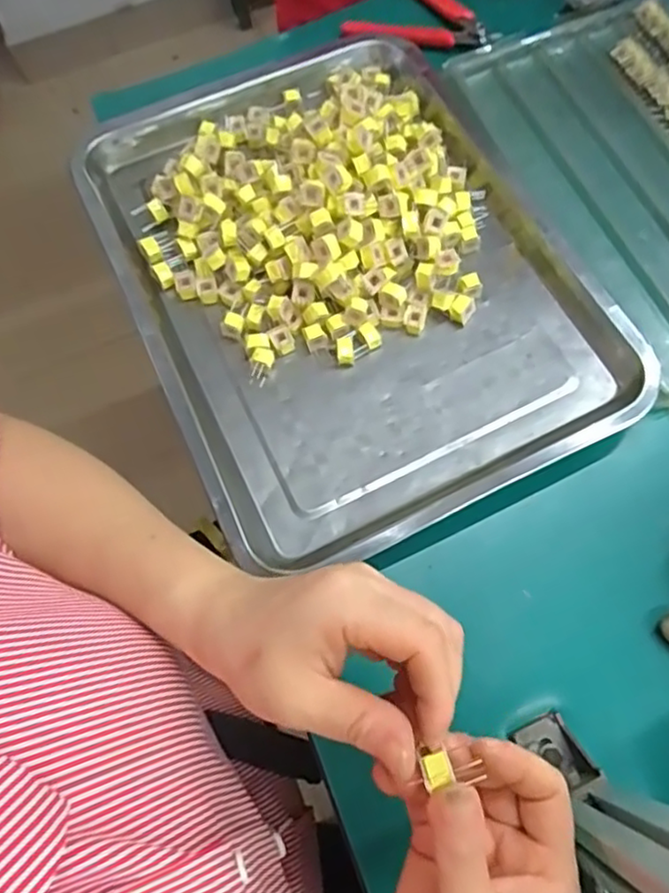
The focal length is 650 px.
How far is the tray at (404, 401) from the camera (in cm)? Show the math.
Endpoints: (275, 64), (464, 509)
Physical size ≈ 33.4 cm
Size in the image = sqrt((464 - 275)^2 + (509 - 64)^2) = 483 px
Depth = focal length * physical size / size in the image = 650 * 33.4 / 483 = 44.9 cm
